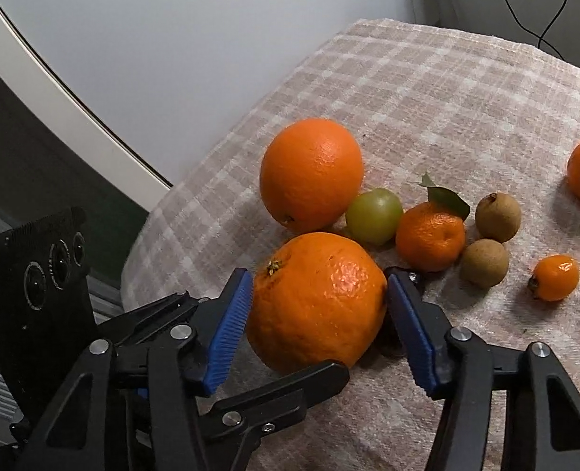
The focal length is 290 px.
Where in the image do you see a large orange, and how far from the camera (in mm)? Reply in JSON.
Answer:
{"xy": [315, 300], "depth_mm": 111}

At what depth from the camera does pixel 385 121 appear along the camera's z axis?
0.695 feet

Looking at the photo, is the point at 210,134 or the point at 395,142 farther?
the point at 210,134

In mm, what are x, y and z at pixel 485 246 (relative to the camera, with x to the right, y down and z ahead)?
(94, 8, 119)

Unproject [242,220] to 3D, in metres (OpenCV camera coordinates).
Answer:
(-0.038, -0.012, 0.233)

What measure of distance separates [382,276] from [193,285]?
0.158 metres

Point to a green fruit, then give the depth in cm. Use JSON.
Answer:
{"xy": [374, 216], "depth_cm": 15.7}

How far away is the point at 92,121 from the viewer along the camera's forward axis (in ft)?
0.756

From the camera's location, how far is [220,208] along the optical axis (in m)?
0.253

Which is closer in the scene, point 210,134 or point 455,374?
point 455,374

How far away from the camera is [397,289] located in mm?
105

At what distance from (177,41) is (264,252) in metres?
0.239

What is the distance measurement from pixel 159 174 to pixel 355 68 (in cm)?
25.4

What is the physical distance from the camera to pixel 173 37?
235 mm

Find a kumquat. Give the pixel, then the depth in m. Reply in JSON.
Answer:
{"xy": [555, 276], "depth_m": 0.095}

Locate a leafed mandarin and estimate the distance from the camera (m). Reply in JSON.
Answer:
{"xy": [430, 235], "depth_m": 0.129}

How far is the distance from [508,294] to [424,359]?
90 millimetres

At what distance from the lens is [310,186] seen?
15.6cm

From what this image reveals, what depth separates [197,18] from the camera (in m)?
0.235

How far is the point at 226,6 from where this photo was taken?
0.797ft

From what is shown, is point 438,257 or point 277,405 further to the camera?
point 438,257
